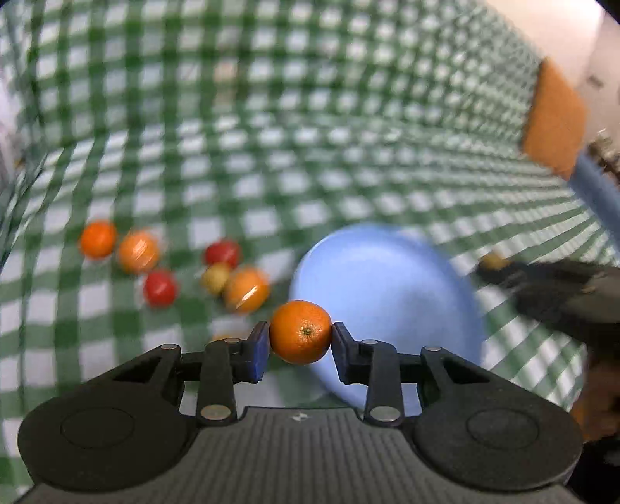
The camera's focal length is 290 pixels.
the point at (240,94) depth value: 432 mm.
the point at (66,260) depth value: 222 mm.
the point at (278,201) depth value: 339 mm.
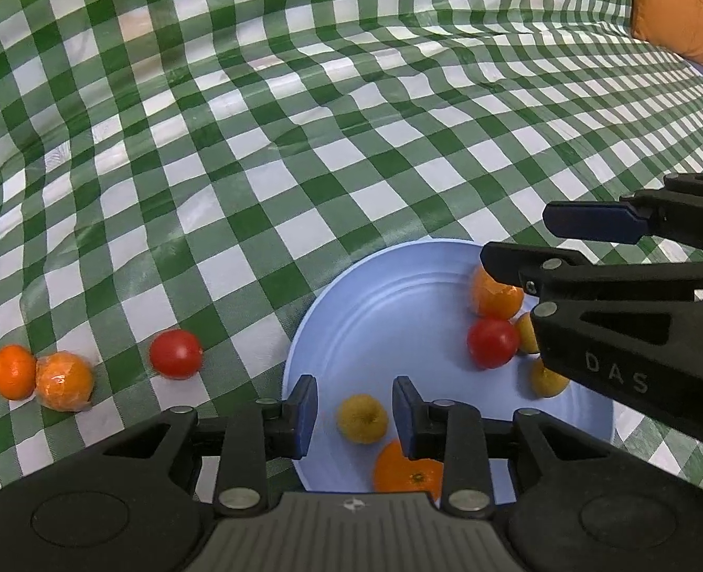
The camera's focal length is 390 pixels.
the point at (56,307) depth value: 231 mm.
the point at (282,169) depth value: 301 mm.
the point at (398,246) depth value: 241 mm.
